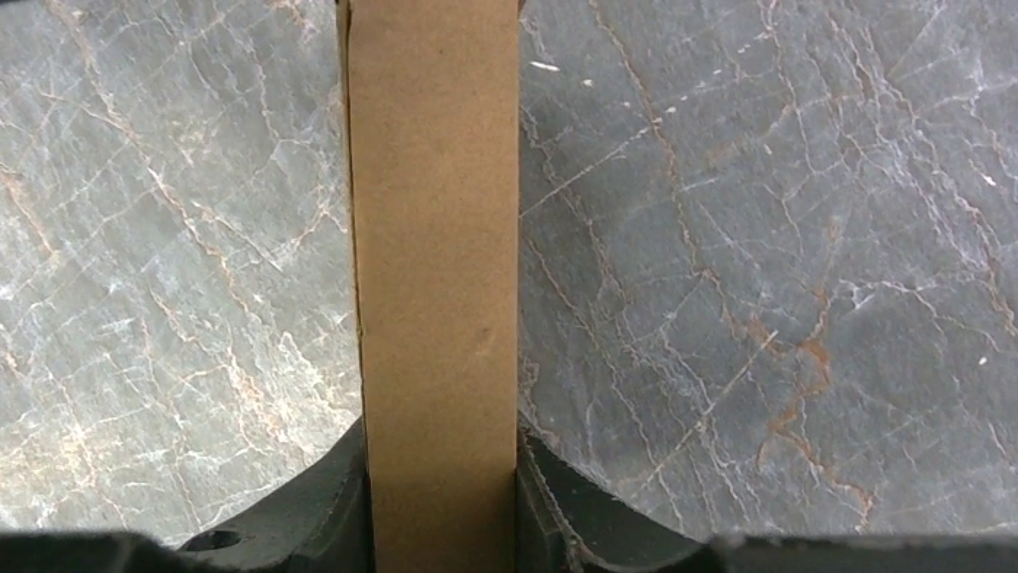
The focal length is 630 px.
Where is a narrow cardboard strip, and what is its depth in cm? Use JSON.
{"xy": [429, 50], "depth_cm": 8.5}
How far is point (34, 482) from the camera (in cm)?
23.3
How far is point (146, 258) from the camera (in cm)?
20.8
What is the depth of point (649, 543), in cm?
7.3
